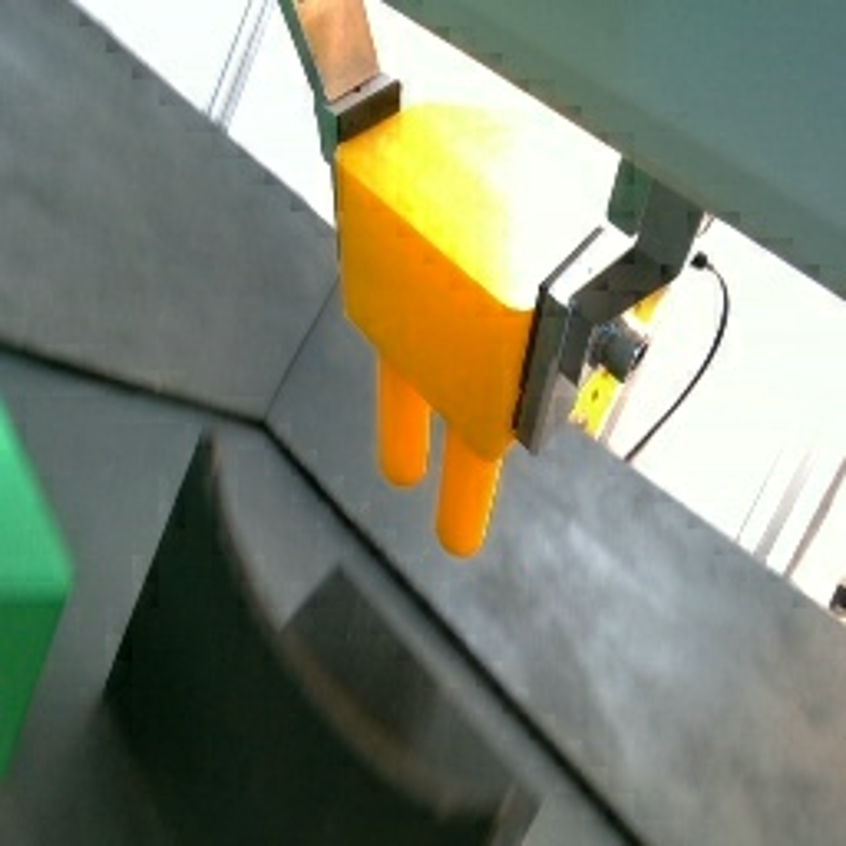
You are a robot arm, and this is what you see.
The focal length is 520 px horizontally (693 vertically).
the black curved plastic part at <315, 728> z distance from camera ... 13 cm
